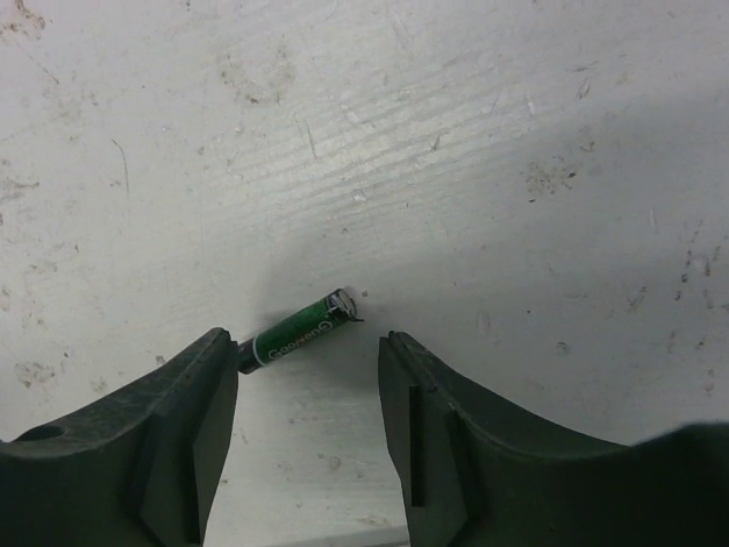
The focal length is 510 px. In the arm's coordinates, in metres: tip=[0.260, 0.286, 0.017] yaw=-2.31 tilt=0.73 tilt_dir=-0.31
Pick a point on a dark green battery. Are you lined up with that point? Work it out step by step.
Dark green battery: at (330, 312)
Where the gripper would land if lowered straight down: (309, 338)
Offset right in the picture: about 0.007 m
Offset up in the picture: about 0.009 m
Picture right, in the arm's axes = (cos(yaw), sin(yaw)) = (cos(-2.31), sin(-2.31)) = (-0.674, -0.739)
Picture up, in the arm's axes = (-sin(yaw), cos(yaw)) = (0.739, -0.674)
Move = offset right * picture right + offset up * picture up = 0.007 * (-0.674, -0.739) + 0.009 * (0.739, -0.674) = (0.002, -0.011) m
Target = tip + move = (0.260, 0.286) + (0.002, -0.011) = (0.262, 0.275) m
Distance to move = sqrt(0.002^2 + (-0.011)^2) = 0.011 m
Lined up (within 0.02 m)? 0.011 < 0.02, so yes
